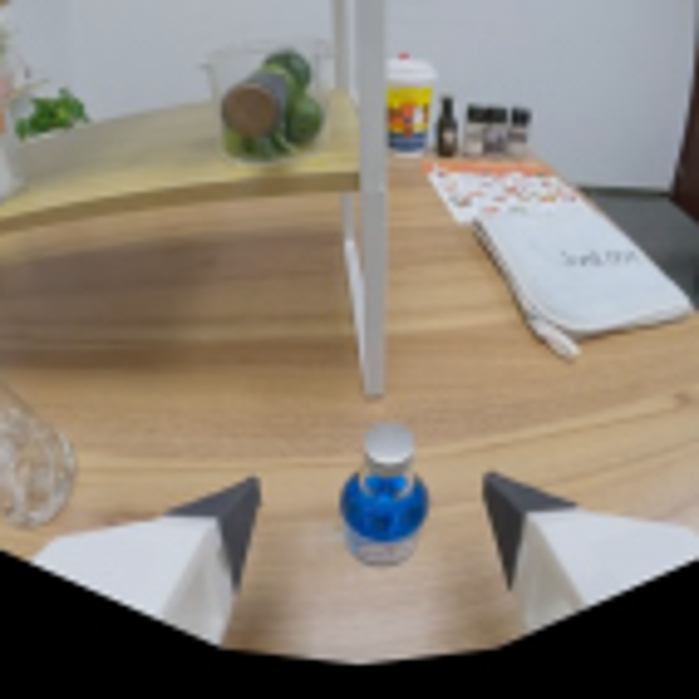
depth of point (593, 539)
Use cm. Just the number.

7.9

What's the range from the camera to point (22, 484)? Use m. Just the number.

0.192

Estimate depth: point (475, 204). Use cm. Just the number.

49.6

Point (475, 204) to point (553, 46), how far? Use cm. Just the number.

188.6

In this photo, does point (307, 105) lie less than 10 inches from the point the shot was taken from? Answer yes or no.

yes

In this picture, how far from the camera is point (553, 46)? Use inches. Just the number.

61.5

